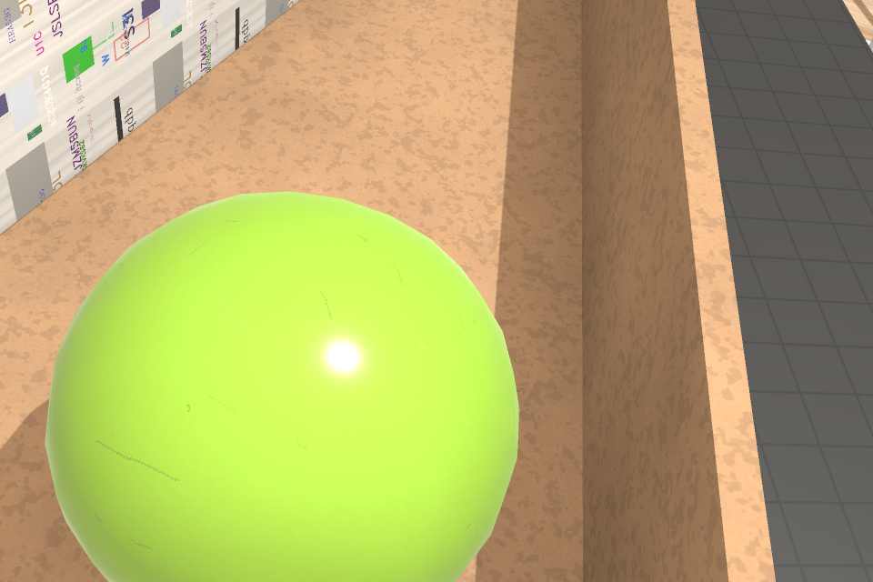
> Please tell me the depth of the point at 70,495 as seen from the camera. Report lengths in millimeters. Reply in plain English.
The camera is separated from the point at 70,495 by 151 mm.
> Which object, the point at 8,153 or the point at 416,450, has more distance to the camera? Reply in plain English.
Between the point at 8,153 and the point at 416,450, the one lying at greater depth is the point at 8,153.
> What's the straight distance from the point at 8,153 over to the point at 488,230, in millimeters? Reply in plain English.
The point at 488,230 lies at a distance from the point at 8,153 of about 122 mm.
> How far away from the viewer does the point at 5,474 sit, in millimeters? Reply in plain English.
From the lens, the point at 5,474 is about 203 mm away.
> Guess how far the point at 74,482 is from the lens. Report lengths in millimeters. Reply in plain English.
From the lens, the point at 74,482 is about 148 mm away.
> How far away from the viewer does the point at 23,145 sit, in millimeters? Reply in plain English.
The distance from the camera to the point at 23,145 is 234 mm.
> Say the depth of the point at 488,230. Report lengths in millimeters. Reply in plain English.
The z-distance from the camera to the point at 488,230 is 271 mm.
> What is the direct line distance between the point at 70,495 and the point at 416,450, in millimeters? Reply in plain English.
The estimated distance from the point at 416,450 to the point at 70,495 is 54 mm.
